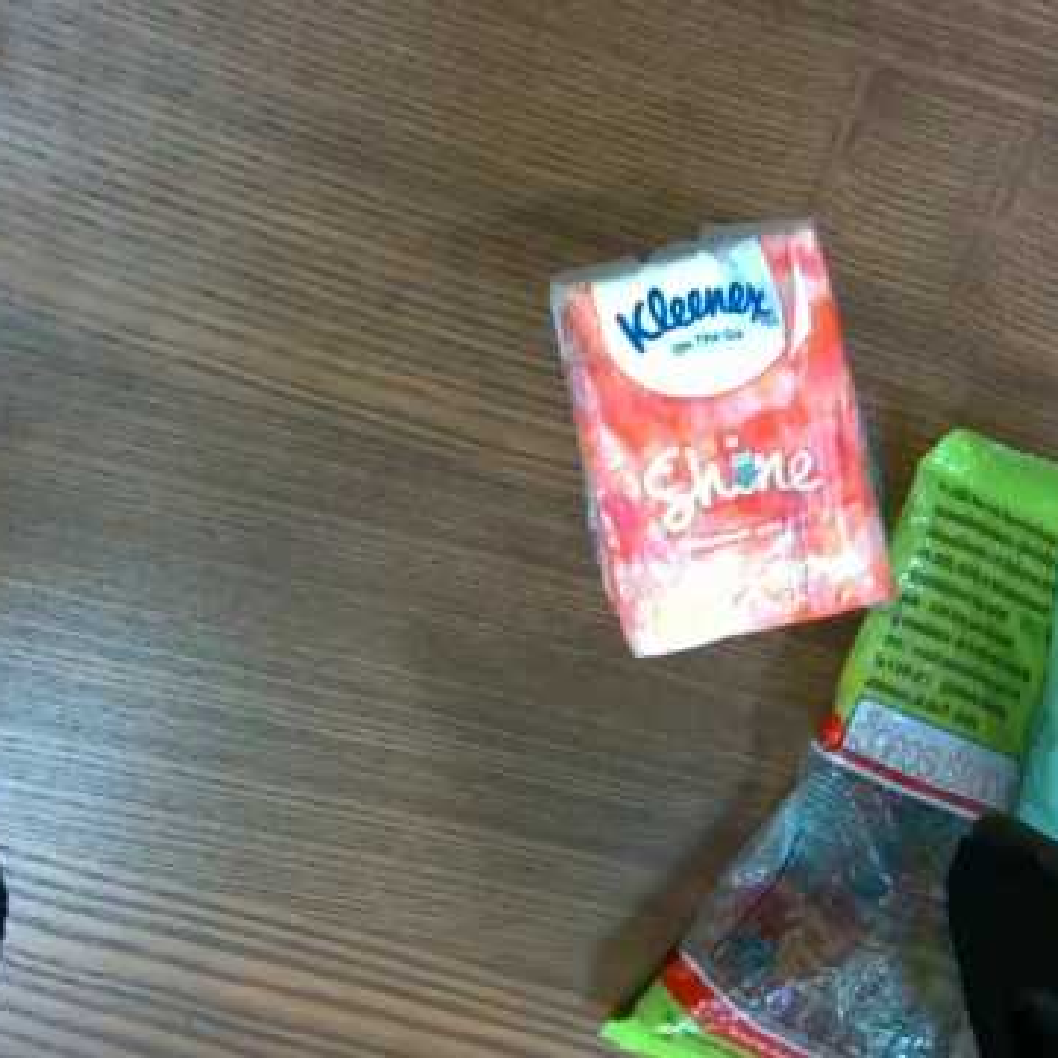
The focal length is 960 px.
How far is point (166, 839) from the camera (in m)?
0.229
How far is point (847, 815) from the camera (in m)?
0.211
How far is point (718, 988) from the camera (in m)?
0.222
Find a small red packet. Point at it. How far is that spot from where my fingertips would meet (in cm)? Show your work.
Where the fingertips would meet: at (473, 869), depth ≈ 9.5 cm
Small red packet: at (736, 527), depth ≈ 18.0 cm
Forward = object depth − fingertip depth = 18.0 − 9.5 = 8.5 cm
Right of the fingertips ≈ 4.9 cm
Down from the fingertips ≈ -3.5 cm
Total distance = √(forward² + right² + down²) = √(8.5² + 4.9² + (-3.5)²) = 10.4 cm
